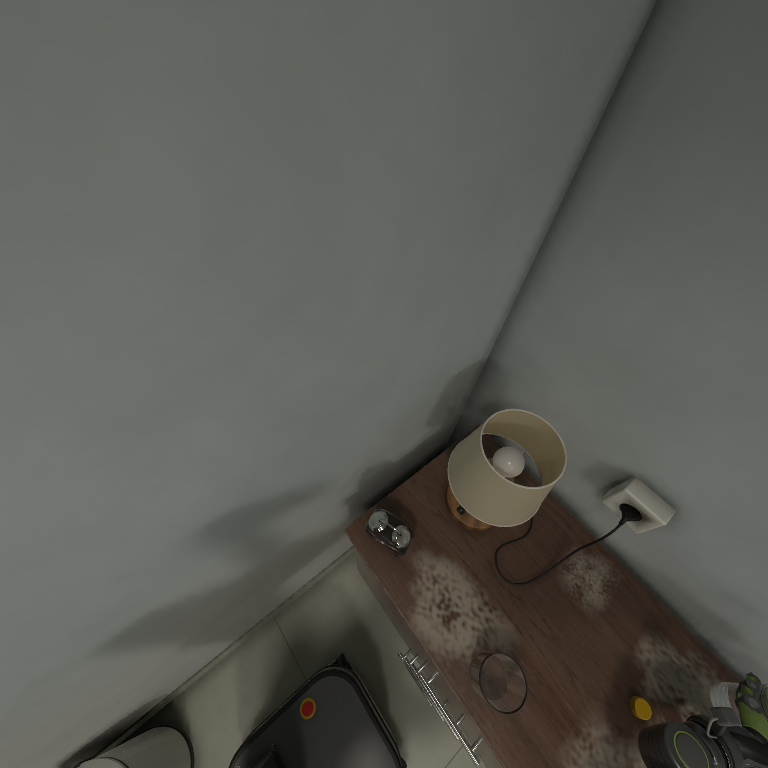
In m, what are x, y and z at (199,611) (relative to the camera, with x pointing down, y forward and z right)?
(0.493, 0.753, -0.400)

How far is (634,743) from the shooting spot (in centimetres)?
61.3

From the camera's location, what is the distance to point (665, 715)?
635 millimetres

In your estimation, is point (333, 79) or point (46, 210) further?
point (333, 79)

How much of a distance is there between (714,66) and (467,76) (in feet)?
0.89

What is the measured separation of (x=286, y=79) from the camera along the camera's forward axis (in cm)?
19.5

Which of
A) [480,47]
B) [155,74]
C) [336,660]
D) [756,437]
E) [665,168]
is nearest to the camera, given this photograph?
[155,74]

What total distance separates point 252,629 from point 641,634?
120.7 centimetres

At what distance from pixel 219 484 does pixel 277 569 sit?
60.8 centimetres

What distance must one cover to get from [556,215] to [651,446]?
0.41m

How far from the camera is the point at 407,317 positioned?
45.6cm

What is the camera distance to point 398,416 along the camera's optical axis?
2.292 ft

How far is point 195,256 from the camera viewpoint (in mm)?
230

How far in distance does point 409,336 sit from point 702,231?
1.179 feet

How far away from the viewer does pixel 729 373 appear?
17.54 inches

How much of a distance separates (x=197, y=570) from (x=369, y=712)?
853mm

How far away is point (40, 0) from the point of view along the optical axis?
0.13 m

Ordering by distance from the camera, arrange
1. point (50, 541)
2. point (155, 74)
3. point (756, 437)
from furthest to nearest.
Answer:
point (756, 437) → point (50, 541) → point (155, 74)

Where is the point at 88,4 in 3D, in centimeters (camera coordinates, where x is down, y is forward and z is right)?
(-15.0, 13.7, -11.7)

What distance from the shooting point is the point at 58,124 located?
0.15 m

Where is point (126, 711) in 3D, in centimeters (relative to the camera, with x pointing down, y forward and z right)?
(89.7, 95.2, -70.6)

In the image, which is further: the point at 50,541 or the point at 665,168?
the point at 665,168
